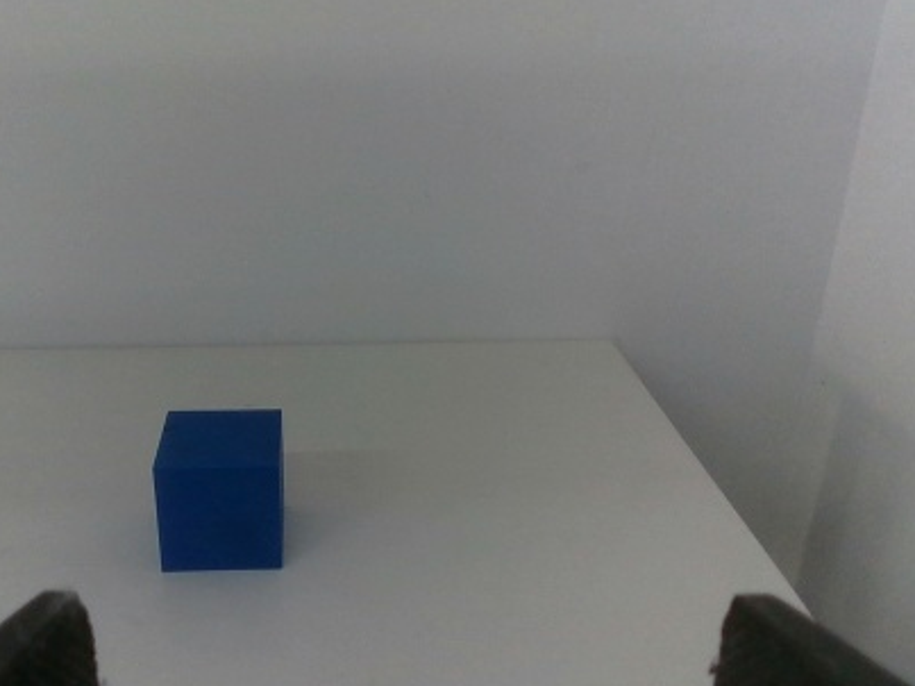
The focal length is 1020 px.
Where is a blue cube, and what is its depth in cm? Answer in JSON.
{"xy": [219, 489], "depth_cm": 40.7}
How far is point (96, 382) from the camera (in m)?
0.605
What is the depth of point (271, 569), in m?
0.427
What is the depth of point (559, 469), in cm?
50.7
